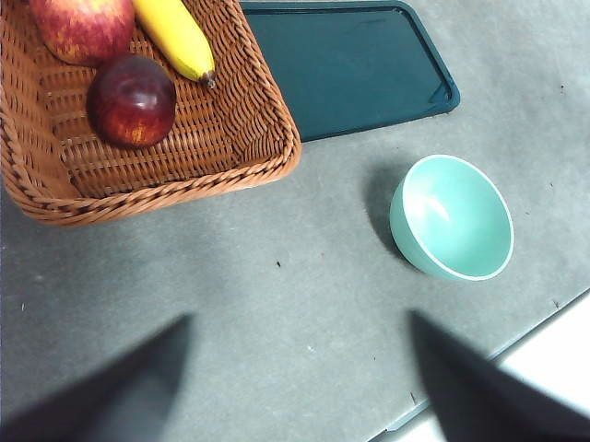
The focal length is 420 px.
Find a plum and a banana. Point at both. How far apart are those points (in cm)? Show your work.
Plum: at (132, 102), depth ≈ 28.1 cm
Banana: at (177, 39), depth ≈ 33.5 cm
Difference across the image ≈ 6.8 cm
Depth difference = 33.5 − 28.1 = 5.4 cm
Straight-line distance = √(difference across the image² + depth difference²) = √(6.8² + 5.4²) = 8.7 cm
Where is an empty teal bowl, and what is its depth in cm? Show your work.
Pixel: (452, 216)
Edges: (390, 206), (514, 229)
Size in the image = √((514 − 390)² + (229 − 206)²) = 126 px
True size ≈ 12.0 cm
Distance = focal length × true size / size in the image = 420 × 12.0 / 126 = 40.0 cm
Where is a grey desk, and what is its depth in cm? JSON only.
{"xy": [277, 305], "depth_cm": 33.8}
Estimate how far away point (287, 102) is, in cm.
41.5
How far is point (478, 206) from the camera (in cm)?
41.8
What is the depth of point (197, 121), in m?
0.359
